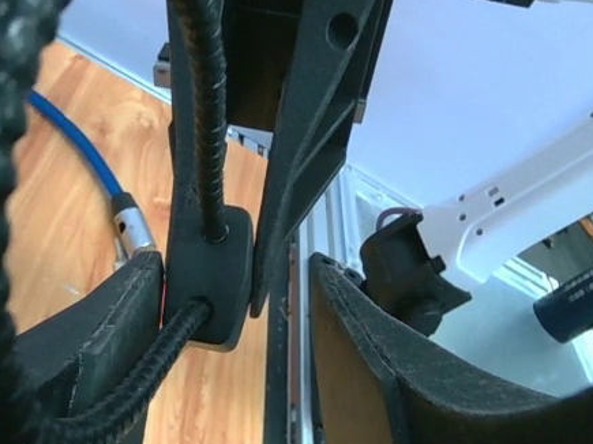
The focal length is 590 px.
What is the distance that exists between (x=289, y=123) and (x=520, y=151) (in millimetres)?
737

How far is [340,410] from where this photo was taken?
0.334 ft

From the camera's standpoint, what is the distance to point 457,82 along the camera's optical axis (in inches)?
29.78

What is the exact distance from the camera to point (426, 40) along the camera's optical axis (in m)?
0.717

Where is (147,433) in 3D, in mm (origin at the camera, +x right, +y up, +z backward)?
(-103, -146, -402)

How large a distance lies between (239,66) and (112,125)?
1.408 ft

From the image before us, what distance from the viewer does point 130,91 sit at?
626 millimetres

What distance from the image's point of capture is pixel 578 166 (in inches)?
16.96

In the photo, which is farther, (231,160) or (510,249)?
(231,160)

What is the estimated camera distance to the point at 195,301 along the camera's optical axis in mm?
140

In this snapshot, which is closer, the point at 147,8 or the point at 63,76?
the point at 63,76

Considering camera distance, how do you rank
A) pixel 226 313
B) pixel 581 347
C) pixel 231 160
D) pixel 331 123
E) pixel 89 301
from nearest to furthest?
pixel 89 301, pixel 226 313, pixel 331 123, pixel 231 160, pixel 581 347

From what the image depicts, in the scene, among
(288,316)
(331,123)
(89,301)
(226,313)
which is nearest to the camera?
(89,301)

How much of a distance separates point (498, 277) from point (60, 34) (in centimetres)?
69.6

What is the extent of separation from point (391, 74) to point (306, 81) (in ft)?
2.038

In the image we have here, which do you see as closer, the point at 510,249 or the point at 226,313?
the point at 226,313

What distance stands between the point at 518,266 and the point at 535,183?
0.567 meters

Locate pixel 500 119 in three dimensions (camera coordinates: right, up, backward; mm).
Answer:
(264, 135, -791)

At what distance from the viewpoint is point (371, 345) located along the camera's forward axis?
9.2 centimetres

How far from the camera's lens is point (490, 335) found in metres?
0.784

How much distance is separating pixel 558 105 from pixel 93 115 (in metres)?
0.576

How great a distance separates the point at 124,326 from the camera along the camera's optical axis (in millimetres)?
99

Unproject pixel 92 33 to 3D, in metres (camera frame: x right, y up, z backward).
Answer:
(-0.250, 0.231, -0.688)
